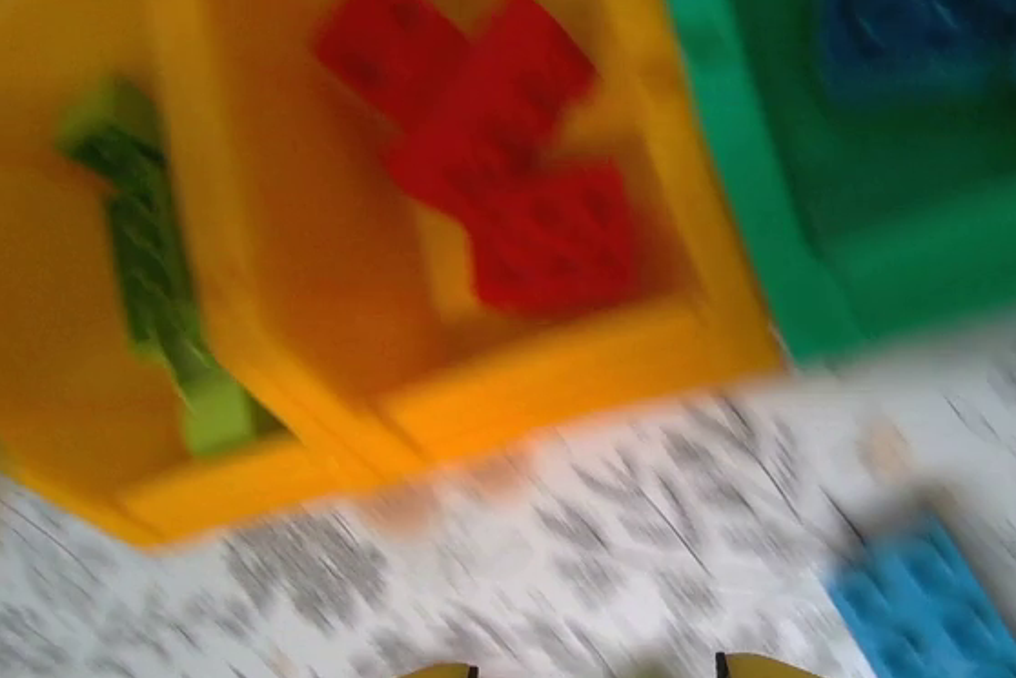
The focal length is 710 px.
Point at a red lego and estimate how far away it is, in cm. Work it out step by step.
Pixel: (479, 135)
Edge pixels: (427, 202), (561, 28)
Size in the image = √((561 − 427)² + (202 − 28)²) = 220 px
Physical size ≈ 6.1 cm
Distance from the camera = focal length × physical size / size in the image = 710 × 6.1 / 220 = 19.7 cm
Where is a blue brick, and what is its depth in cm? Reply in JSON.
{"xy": [940, 649], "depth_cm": 16.5}
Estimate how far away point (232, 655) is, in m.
0.29
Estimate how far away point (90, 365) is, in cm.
25.3
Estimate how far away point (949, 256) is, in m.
0.14
